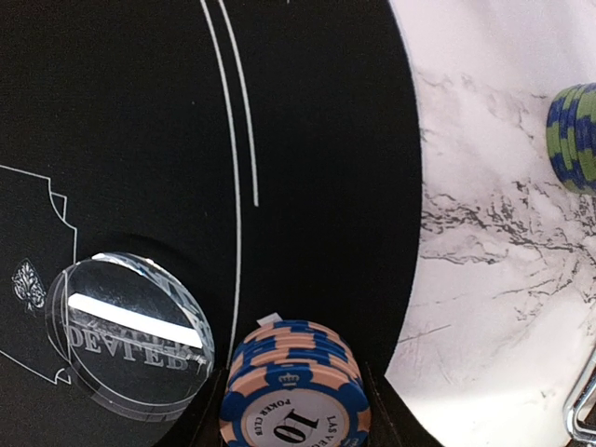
Query: What distance separates pixel [494, 61] from the camera (inches)? Just the number.
Result: 3.1
Query: camera to pixel [422, 74] distance pls
In inches, please. Just the number.
Result: 3.2
Query: How far from pixel [422, 74] is pixel [127, 133] (inches)? Just the number.
Result: 3.4
Query: How far away does pixel [348, 33] sit from the point where this was shot (inches)? Just the number.
Result: 3.1
Query: Quick one: depth of pixel [507, 306] (inches)? Just the number.
Result: 3.7
Query: please estimate depth for pixel [127, 133]
In inches, please. Just the number.
Result: 3.2
Query: How far would I have to move to get from pixel [39, 349] to pixel [507, 306] in a straight line (inches)? Just the number.
Result: 7.1
